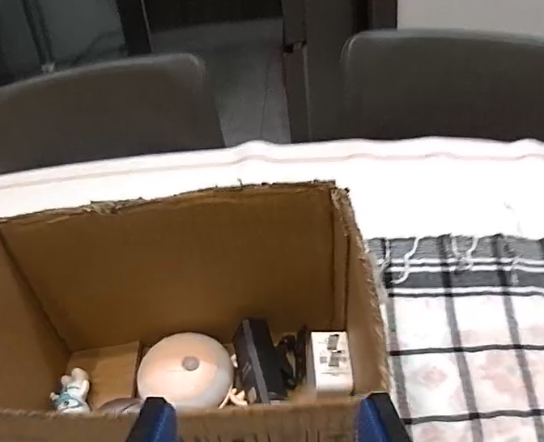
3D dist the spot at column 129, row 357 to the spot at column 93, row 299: 6cm
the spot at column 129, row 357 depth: 37cm
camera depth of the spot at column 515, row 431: 30cm
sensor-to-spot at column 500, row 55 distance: 62cm
